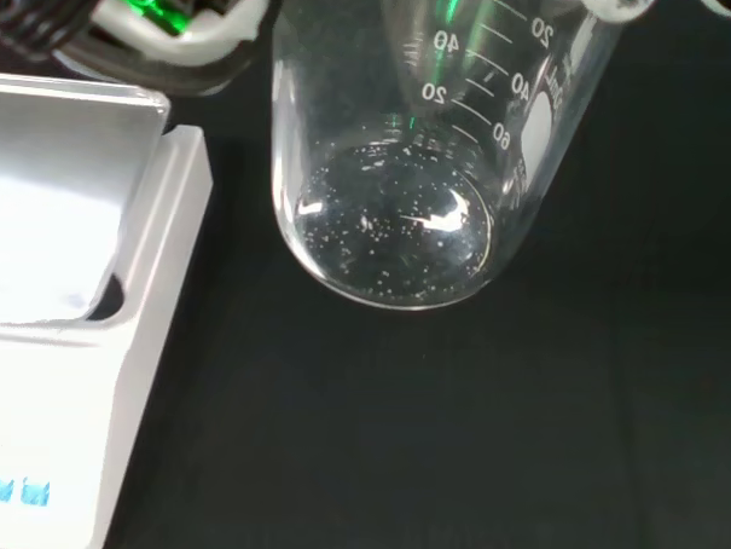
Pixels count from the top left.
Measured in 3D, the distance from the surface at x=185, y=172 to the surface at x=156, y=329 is 0.09 metres.
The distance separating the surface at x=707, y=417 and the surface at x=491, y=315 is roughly 0.12 metres.
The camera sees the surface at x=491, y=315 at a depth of 0.41 metres.
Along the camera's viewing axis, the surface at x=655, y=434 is 0.37 metres out.
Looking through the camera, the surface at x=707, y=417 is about 0.38 metres away.
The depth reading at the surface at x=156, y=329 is 0.38 metres.
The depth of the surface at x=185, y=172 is 0.41 metres.
